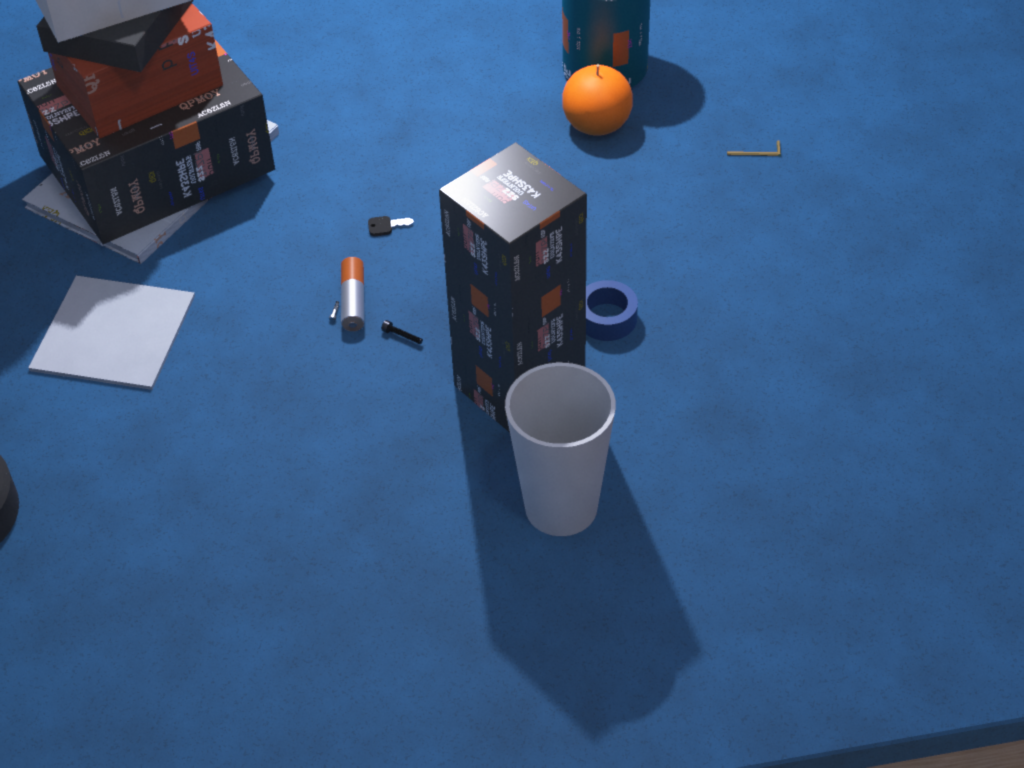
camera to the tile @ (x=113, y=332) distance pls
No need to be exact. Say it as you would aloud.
Five feet
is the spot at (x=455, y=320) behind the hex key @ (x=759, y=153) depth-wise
No
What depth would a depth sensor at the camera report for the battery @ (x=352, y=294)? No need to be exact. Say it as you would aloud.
Five feet
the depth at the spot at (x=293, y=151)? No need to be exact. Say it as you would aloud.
Five feet
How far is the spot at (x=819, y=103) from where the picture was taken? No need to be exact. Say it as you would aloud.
Five feet
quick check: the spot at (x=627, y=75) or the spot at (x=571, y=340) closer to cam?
The spot at (x=571, y=340)
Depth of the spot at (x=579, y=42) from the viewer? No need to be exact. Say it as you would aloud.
Five feet
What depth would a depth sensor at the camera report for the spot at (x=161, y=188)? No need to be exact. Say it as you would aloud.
Five feet
